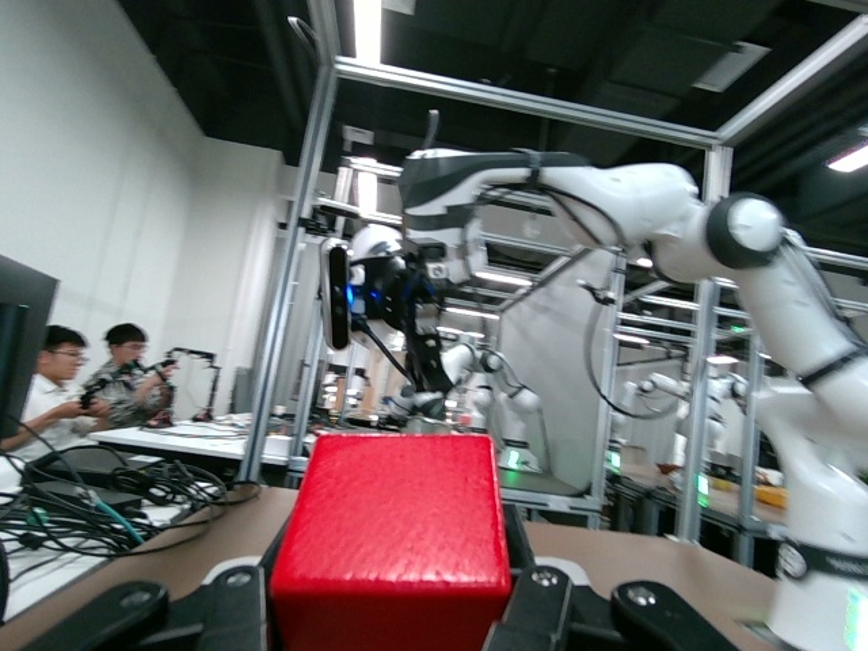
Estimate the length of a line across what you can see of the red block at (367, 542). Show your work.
Real size ≈ 5.2 cm
Edge pixels: (284, 542), (505, 542)
Size in the image = 505 − 284 = 221 px
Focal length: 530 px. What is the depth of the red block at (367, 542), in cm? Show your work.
Distance from the camera = focal length × real size ÷ size in the image = 530 × 5.2 ÷ 221 = 12.5 cm
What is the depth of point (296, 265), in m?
1.393
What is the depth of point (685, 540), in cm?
144.6
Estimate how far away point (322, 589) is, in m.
0.114
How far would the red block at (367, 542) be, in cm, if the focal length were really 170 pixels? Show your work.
Distance from the camera = focal length × real size ÷ size in the image = 170 × 5.2 ÷ 221 = 4.0 cm
